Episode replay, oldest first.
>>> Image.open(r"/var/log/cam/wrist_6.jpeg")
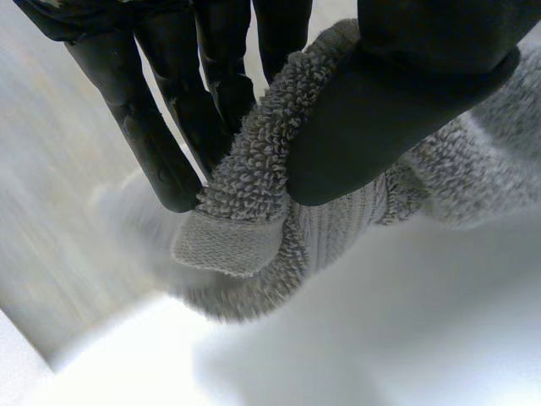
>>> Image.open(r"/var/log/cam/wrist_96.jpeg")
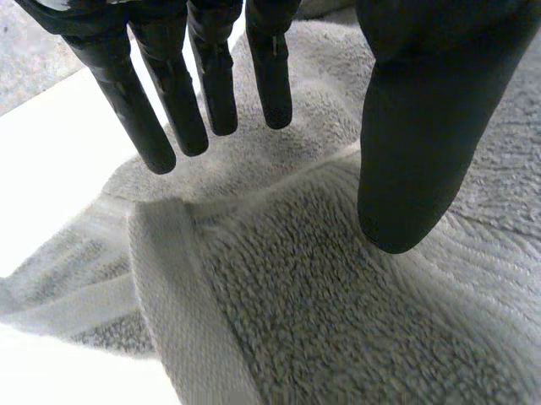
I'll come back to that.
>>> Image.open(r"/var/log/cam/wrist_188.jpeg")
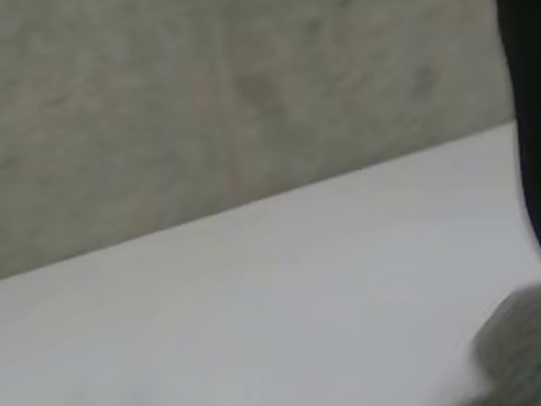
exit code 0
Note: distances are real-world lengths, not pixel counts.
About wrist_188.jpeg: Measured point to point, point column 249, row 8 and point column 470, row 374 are 16 in apart.
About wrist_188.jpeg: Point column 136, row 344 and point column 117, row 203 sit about 8 in from each other.
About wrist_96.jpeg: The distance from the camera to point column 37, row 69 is 23 in.
